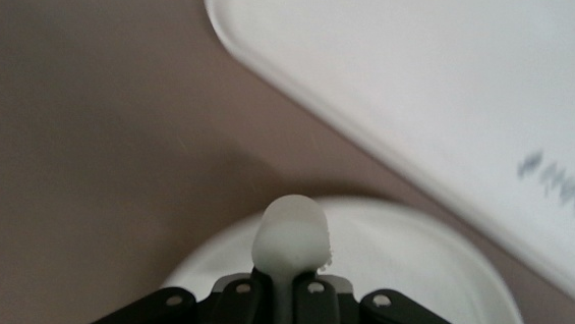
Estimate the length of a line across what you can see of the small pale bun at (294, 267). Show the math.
Actual size ≈ 2.3 cm
Edges: (256, 271), (326, 264)
Size in pixels = sqrt((326 - 256)^2 + (271 - 264)^2) = 70 px
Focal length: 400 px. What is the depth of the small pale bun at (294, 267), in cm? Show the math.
Depth = focal length * actual size / size in pixels = 400 * 2.3 / 70 = 13.1 cm
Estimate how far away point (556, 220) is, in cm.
21.8
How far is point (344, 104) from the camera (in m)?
0.20
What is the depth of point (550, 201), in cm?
21.6
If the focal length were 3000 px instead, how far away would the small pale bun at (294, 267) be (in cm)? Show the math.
Depth = focal length * actual size / size in pixels = 3000 * 2.3 / 70 = 98.6 cm
